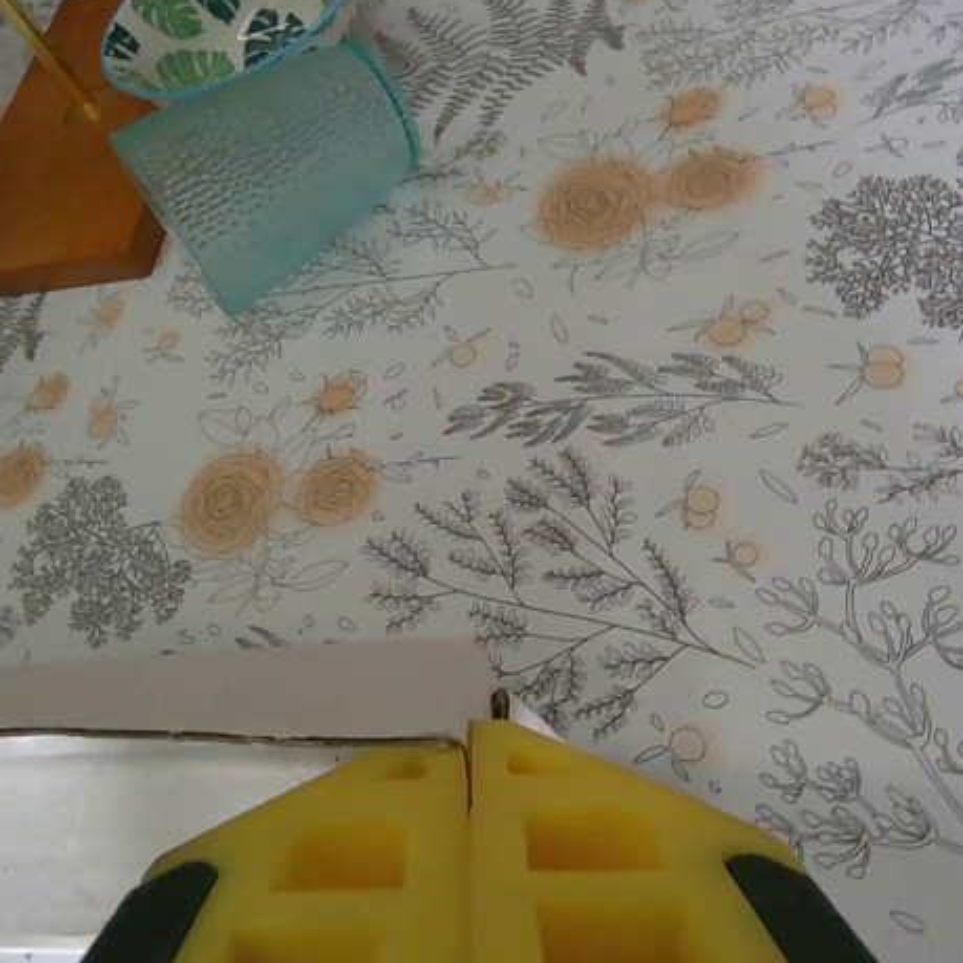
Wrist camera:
In image coordinates, must the leaf-pattern bowl at 204,19 move up or down to reach the brown wooden board at 55,217? down
Toward the brown wooden board at 55,217: must the leaf-pattern bowl at 204,19 shift left or right in the frame? left
Relative to the teal textured cup, is the brown wooden board at 55,217 on the left or the right in the image? left
